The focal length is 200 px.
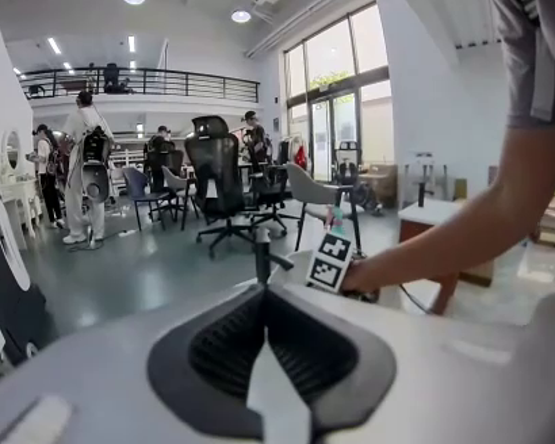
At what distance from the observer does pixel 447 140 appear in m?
2.832

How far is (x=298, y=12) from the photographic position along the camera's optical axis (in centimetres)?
340.9

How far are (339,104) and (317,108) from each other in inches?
28.18

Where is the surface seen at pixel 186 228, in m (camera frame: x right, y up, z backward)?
(-1.141, -0.102, -2.423)

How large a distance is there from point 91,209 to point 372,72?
18.579 ft

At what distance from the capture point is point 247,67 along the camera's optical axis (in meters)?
5.672

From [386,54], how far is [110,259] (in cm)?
552.2

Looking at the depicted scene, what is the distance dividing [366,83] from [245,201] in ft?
13.908

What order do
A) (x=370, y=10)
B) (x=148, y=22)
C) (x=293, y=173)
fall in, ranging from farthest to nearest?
(x=148, y=22)
(x=370, y=10)
(x=293, y=173)

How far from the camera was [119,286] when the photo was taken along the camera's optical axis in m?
1.253

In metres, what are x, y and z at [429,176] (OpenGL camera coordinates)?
(2.175, 0.559, -2.498)

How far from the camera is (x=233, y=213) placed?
5.698ft

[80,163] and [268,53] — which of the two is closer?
[80,163]

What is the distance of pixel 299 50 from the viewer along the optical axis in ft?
15.773

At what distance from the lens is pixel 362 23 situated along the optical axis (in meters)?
3.232

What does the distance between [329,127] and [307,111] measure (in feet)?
2.871

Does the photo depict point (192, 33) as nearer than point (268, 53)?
Yes

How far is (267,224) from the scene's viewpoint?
8.436 ft

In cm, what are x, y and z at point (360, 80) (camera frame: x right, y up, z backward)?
(201.6, 319.1, -383.9)

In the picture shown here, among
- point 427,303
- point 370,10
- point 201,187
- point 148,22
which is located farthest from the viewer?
point 148,22

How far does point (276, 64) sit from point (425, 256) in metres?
6.994

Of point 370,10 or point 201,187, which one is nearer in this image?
point 201,187

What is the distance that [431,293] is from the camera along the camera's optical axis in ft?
1.608
